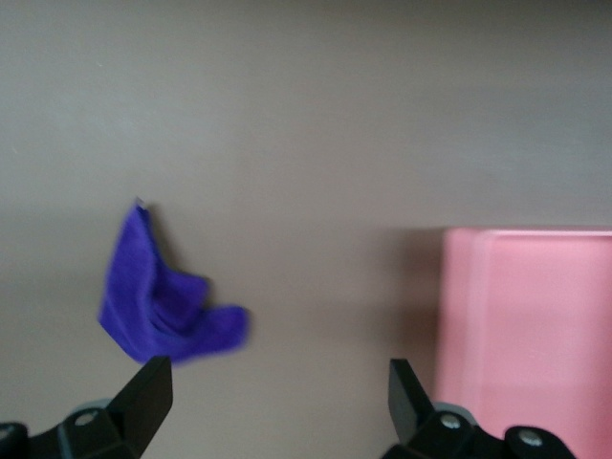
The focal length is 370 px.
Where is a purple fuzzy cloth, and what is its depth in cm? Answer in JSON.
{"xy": [154, 315], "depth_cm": 36.3}
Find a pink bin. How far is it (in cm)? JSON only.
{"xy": [526, 354], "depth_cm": 43.0}
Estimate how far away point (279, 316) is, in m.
0.429
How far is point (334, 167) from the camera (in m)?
0.406
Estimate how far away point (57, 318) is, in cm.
43.1
